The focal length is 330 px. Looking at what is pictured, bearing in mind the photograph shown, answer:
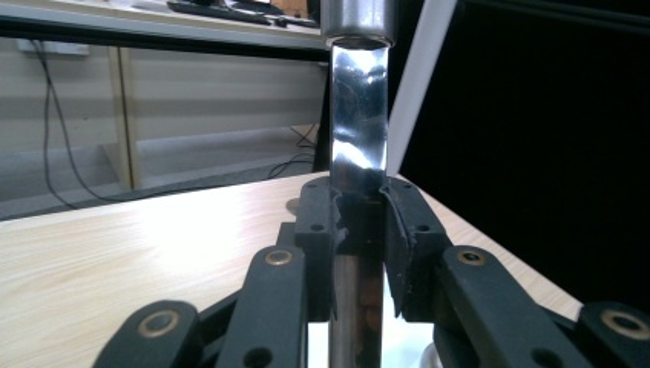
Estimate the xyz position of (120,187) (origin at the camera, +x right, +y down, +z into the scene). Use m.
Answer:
(-0.887, 0.016, 1.430)

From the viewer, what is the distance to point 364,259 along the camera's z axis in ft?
0.306

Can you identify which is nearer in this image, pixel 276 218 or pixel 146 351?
pixel 146 351

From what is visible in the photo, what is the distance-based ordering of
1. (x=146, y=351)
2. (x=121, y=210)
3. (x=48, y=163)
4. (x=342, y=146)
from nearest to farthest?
1. (x=146, y=351)
2. (x=342, y=146)
3. (x=121, y=210)
4. (x=48, y=163)

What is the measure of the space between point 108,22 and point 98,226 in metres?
0.987

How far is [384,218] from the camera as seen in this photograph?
95 mm

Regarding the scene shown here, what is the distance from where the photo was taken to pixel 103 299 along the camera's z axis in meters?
0.307

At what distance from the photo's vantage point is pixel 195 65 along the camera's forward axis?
1.356 metres

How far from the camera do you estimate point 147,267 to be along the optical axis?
0.348m

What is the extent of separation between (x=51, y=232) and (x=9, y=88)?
104.0 centimetres

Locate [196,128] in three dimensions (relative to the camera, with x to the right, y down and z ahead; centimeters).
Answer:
(-58.3, -25.5, 150.6)

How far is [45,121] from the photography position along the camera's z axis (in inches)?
44.83

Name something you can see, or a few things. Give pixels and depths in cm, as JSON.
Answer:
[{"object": "shaft", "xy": [357, 146], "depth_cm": 9.6}]

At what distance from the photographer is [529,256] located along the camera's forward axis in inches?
43.81

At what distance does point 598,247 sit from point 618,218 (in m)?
0.100

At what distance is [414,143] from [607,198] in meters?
0.683

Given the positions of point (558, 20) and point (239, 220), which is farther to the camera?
point (558, 20)

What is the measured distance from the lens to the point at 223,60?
1.419m
